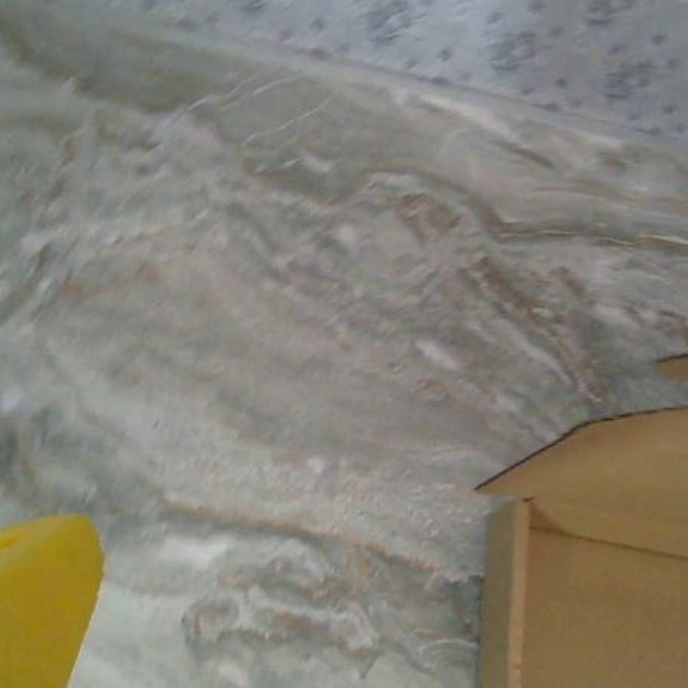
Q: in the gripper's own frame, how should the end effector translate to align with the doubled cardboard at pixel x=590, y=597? right by 12.1 cm / down by 23.6 cm
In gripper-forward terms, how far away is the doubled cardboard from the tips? roughly 18.8 cm
